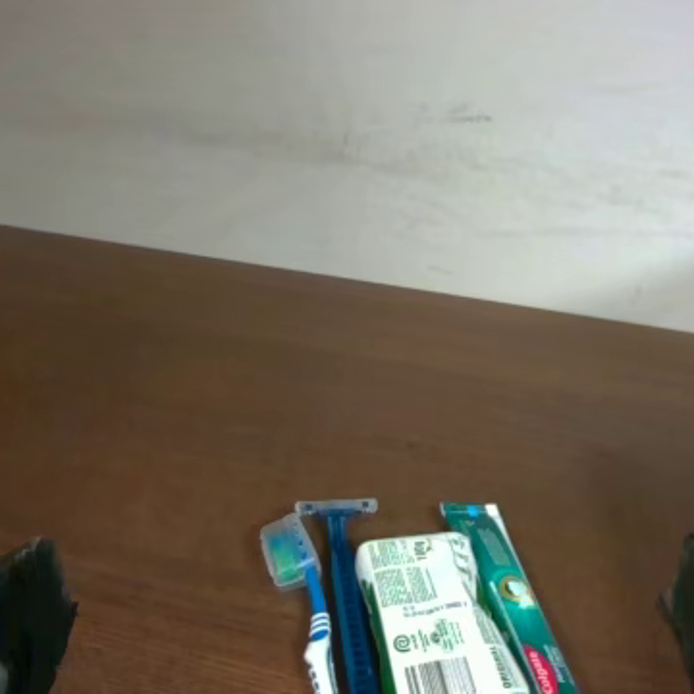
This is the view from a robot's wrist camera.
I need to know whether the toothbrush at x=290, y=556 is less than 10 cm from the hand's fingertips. No.
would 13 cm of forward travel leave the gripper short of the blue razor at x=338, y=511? Yes.
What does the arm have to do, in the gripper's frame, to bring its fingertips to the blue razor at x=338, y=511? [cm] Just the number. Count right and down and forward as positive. -1.9, 16.1, 20.0
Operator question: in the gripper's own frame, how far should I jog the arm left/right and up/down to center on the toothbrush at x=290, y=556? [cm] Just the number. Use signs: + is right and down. -4.1, 15.8
